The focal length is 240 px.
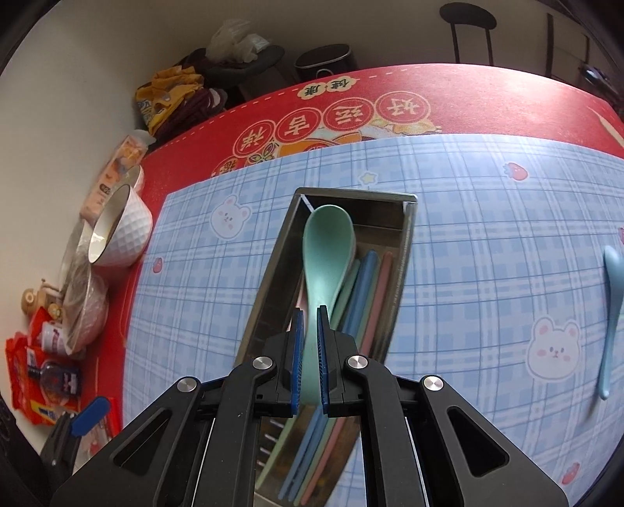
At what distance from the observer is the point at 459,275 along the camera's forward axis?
6.18 inches

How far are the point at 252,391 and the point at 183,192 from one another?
36.5 centimetres

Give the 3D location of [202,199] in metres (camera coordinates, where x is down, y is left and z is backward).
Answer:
(-0.084, 0.149, -0.311)

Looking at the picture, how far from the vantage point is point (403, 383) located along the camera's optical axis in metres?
0.072

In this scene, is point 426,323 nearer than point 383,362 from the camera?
No

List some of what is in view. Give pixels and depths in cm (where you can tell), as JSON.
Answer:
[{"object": "metal tray", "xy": [273, 273], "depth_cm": 17.1}, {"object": "green spoon", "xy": [328, 250], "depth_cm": 17.2}, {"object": "blue spoon", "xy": [614, 279]}, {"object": "plaid mat", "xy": [488, 234], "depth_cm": 15.7}]

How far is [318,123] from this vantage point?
0.931 ft

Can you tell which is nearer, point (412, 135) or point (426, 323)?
point (426, 323)

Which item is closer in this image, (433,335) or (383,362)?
(383,362)

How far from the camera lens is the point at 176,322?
24.4cm

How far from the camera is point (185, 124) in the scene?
0.561 m

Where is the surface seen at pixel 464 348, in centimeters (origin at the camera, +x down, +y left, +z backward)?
(6.4, -11.1, -13.6)

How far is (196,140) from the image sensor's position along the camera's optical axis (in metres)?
0.411

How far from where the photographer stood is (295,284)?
19.8cm

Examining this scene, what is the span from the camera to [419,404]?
0.061 m

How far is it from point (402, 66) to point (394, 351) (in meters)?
0.418

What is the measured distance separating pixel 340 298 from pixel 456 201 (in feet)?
0.434

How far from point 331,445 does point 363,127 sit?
320 millimetres
